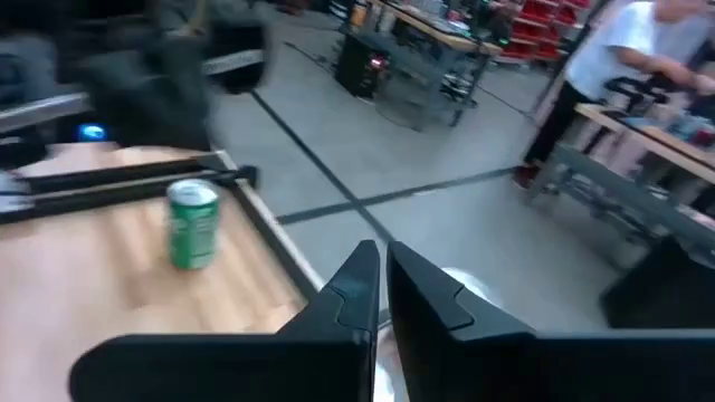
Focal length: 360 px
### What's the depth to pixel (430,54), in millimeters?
3175

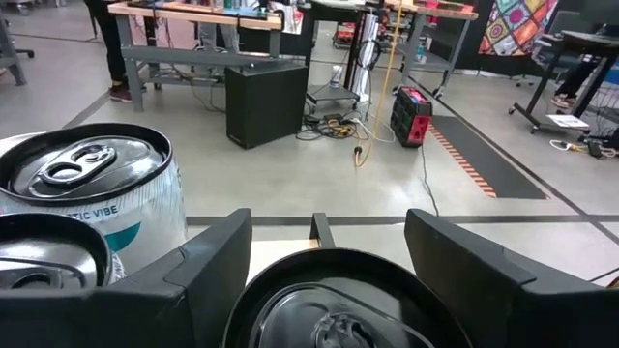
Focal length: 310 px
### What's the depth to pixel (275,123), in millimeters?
2432

